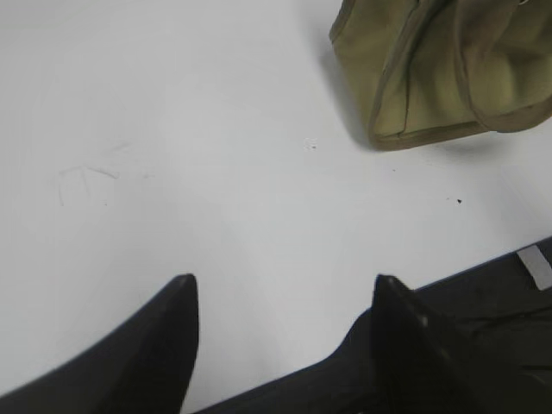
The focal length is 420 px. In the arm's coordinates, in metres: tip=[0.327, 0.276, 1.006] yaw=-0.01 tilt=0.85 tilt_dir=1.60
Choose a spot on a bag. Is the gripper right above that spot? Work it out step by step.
Bag: at (440, 69)
Where the gripper would land: (291, 378)
Error right in the picture ≈ 0.123 m
Error up in the picture ≈ 0.226 m
Picture right, in the arm's axes = (cos(yaw), sin(yaw)) = (cos(-0.01), sin(-0.01)) = (1.000, -0.010)
Picture up, in the arm's axes = (-sin(yaw), cos(yaw)) = (0.010, 1.000)
Move = error right * picture right + error up * picture up = 0.123 * (1.000, -0.010) + 0.226 * (0.010, 1.000) = (0.125, 0.225) m
Goal = tip + move = (0.327, 0.276) + (0.125, 0.225) = (0.452, 0.501) m
Distance to move = sqrt(0.125^2 + 0.225^2) = 0.257 m
Lined up (within 0.02 m)? 0.257 >= 0.02, so no
